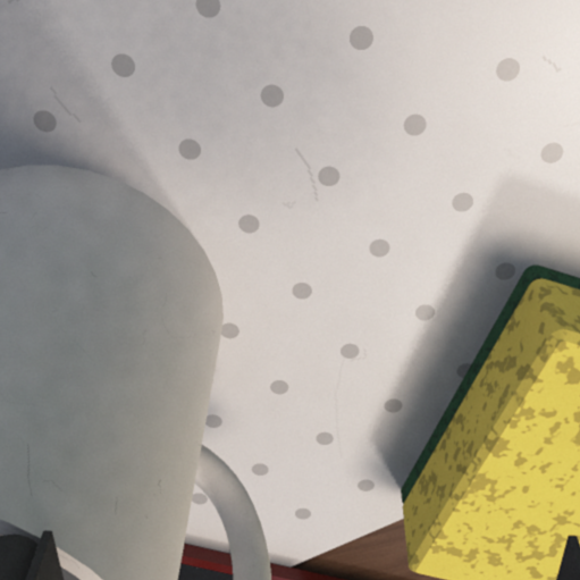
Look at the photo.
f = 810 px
- How far sideways must you move the gripper to be aligned with the sponge at pixel 566,434? No need to be exact.
- Right by 0.06 m
- Should the TCP slide left or right to align with the mug at pixel 67,389?
- Left
- After a 0.05 m push forward along its pointing axis, is the end effector still shy of the mug at pixel 67,389? (Y/N)
- N
- Does the ray from the fingers go within 0.04 m of the point at 456,492? (Y/N)
- N
